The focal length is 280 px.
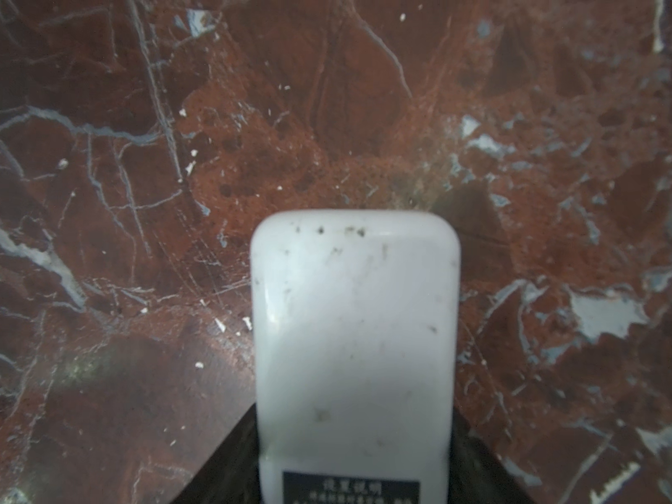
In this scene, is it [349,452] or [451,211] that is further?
[451,211]

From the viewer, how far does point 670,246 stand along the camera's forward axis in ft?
0.271

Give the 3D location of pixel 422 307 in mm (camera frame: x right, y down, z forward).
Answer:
(21, 13, 68)

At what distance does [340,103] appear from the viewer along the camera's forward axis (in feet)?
0.336

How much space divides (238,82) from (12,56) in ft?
0.347

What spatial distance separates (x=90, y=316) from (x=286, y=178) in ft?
0.325

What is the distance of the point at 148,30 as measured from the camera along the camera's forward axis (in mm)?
117

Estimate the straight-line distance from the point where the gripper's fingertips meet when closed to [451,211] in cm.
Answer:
7.4

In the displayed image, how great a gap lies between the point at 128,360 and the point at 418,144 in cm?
13.7

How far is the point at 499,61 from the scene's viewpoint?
0.092 m

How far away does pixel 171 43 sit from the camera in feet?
0.376

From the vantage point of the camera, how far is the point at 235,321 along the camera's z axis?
0.361 ft

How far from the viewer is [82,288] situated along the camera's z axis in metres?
0.123

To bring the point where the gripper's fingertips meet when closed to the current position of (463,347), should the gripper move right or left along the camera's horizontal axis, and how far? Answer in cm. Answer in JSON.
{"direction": "right", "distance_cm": 4.0}

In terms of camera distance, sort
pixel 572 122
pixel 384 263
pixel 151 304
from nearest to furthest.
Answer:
pixel 384 263
pixel 572 122
pixel 151 304

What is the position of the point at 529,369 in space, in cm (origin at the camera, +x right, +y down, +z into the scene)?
(6.4, 3.6, 9.0)

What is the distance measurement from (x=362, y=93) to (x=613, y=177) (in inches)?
3.35

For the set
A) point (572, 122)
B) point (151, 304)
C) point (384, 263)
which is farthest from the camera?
point (151, 304)

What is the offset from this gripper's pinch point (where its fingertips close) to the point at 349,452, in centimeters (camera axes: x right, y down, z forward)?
(0.0, -0.3, -2.2)

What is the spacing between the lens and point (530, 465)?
0.090 m

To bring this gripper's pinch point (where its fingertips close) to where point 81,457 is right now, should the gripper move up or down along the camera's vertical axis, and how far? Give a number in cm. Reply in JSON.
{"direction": "down", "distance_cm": 3.0}

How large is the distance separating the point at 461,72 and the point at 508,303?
74mm

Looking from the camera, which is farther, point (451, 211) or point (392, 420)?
point (451, 211)

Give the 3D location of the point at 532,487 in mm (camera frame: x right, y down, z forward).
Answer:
(65, 72, 90)

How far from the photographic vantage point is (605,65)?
86mm

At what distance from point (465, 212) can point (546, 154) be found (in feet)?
0.100

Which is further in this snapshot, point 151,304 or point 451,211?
point 151,304
